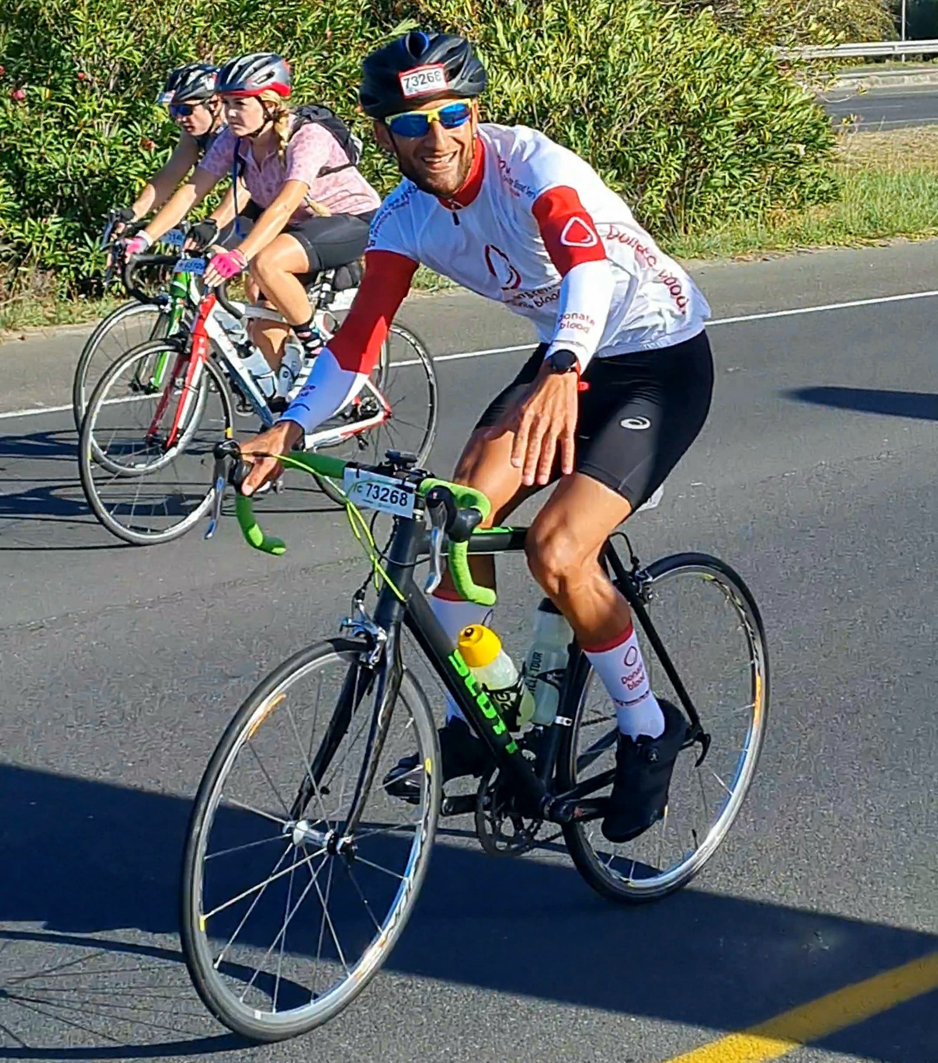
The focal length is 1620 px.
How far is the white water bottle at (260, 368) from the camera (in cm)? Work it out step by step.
Edges: (244, 355), (272, 397)
Actual size: about 23.1 cm
Size in the image = sqrt((272 - 244)^2 + (397 - 355)^2) = 50 px
Distance = focal length * actual size / size in the image = 1620 * 23.1 / 50 = 748.4 cm
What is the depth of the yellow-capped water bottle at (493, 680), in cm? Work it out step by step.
Edges: (468, 627), (525, 725)
Actual size: about 26.0 cm
Size in the image = sqrt((525 - 468)^2 + (725 - 627)^2) = 113 px
Distance = focal length * actual size / size in the image = 1620 * 26.0 / 113 = 372.7 cm
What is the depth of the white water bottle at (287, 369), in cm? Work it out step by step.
Edges: (297, 343), (280, 397)
Actual size: about 26.7 cm
Size in the image = sqrt((297 - 280)^2 + (397 - 343)^2) = 57 px
Distance = focal length * actual size / size in the image = 1620 * 26.7 / 57 = 758.8 cm
